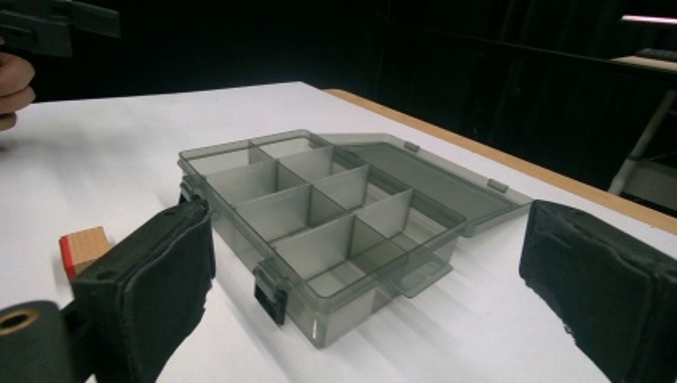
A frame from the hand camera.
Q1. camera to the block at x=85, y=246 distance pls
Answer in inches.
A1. Its depth is about 8.6 in.

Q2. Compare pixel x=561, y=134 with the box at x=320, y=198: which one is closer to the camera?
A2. The box at x=320, y=198 is nearer the lens.

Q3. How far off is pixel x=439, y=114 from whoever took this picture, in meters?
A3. 1.593 m.

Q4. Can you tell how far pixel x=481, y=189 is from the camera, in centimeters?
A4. Its depth is about 36.1 cm.

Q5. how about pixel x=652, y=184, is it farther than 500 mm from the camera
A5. yes

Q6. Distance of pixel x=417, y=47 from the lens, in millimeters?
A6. It's about 1552 mm away.

